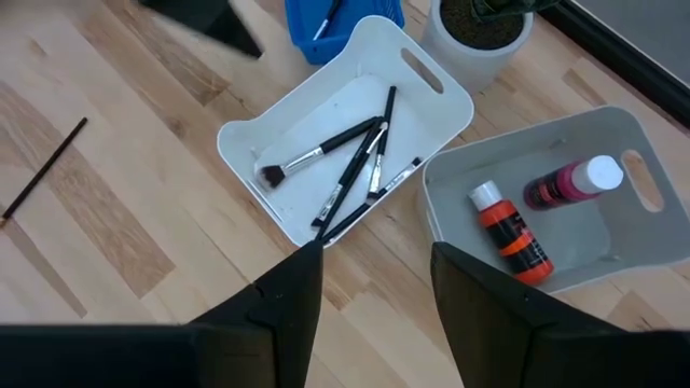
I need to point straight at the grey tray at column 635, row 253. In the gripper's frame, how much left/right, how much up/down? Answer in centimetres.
In the gripper's frame, pointing the fingers straight at the grey tray at column 635, row 253 calls for a shift of 25.4cm to the right and 10.5cm down.
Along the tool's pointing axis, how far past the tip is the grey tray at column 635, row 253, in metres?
About 0.182m along the axis.
